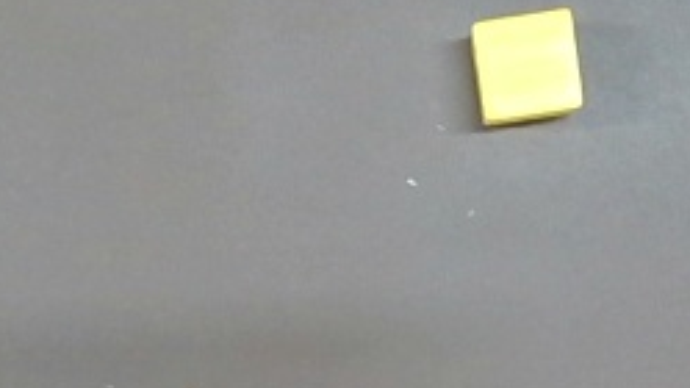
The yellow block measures 49 millimeters across.
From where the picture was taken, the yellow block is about 536 millimeters away.
